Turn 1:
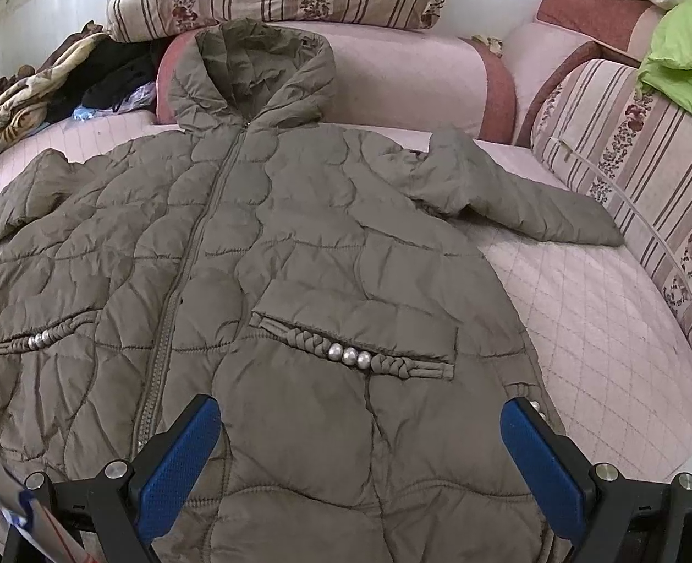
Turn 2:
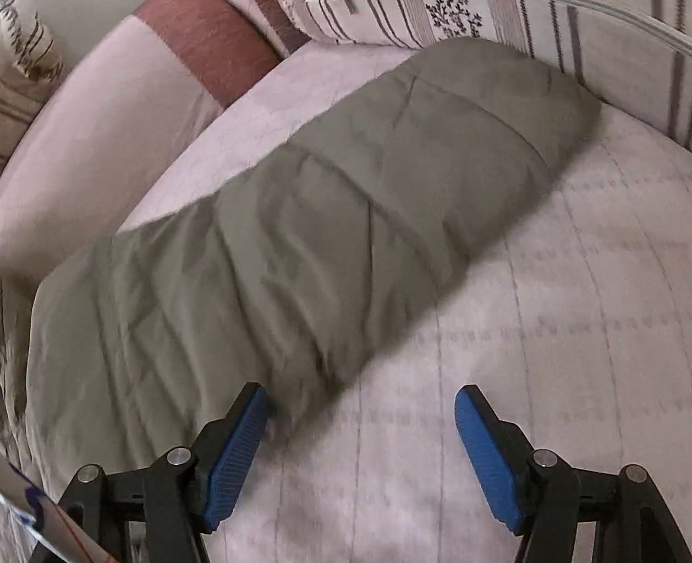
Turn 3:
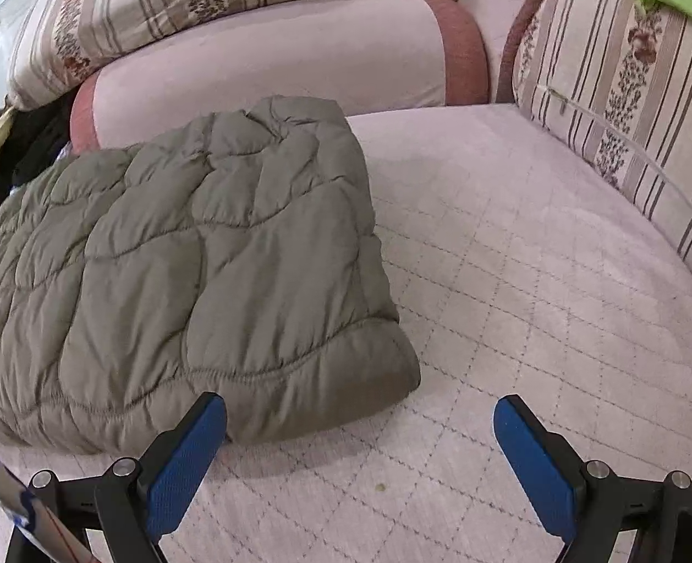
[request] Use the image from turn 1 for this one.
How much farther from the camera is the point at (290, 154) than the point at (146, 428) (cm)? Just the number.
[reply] 27.1
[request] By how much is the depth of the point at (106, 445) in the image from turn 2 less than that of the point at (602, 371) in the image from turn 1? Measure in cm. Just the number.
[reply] 14.3
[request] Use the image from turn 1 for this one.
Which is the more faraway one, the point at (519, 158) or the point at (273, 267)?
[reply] point at (519, 158)
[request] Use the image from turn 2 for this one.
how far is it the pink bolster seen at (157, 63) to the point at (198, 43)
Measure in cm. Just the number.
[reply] 5.5
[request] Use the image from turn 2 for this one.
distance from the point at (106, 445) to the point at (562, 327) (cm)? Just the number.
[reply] 19.6
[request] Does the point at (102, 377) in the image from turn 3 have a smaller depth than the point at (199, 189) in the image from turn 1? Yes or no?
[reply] Yes.
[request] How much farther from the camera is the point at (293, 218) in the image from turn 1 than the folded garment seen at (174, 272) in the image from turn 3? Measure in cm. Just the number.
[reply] 13.6
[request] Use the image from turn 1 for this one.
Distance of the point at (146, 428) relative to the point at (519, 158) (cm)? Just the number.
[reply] 75.2
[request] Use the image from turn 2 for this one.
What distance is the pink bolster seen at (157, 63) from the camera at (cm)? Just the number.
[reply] 30.0
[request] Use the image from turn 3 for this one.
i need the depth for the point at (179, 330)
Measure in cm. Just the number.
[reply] 15.4
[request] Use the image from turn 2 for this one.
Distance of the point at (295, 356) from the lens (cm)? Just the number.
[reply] 12.8
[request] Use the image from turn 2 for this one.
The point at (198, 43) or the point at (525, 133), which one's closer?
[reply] point at (525, 133)
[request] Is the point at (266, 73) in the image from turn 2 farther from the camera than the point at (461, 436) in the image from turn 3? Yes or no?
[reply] Yes.
